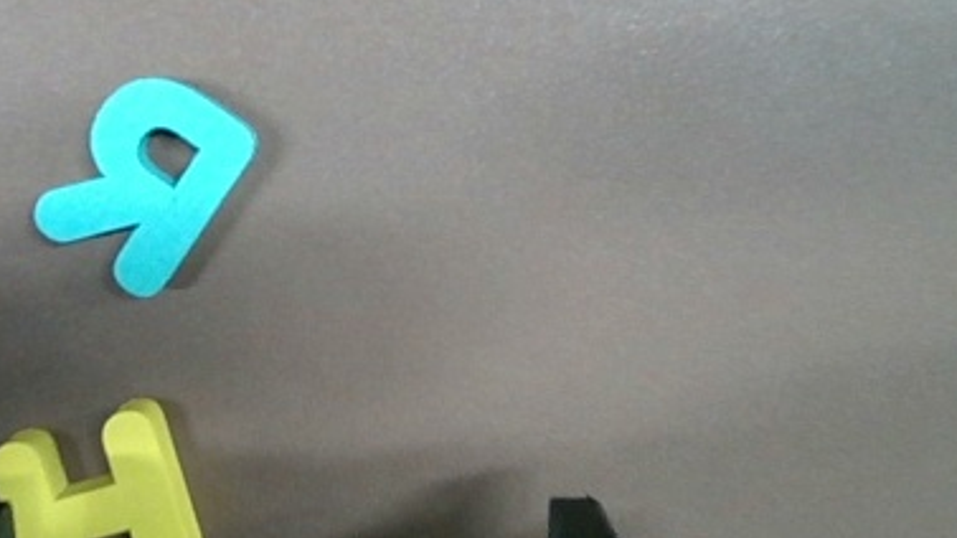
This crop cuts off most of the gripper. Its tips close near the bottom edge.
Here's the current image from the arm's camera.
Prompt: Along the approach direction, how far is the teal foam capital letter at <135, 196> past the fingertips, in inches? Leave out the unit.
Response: 0.2

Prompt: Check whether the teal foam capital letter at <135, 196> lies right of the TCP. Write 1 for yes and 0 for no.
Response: 0

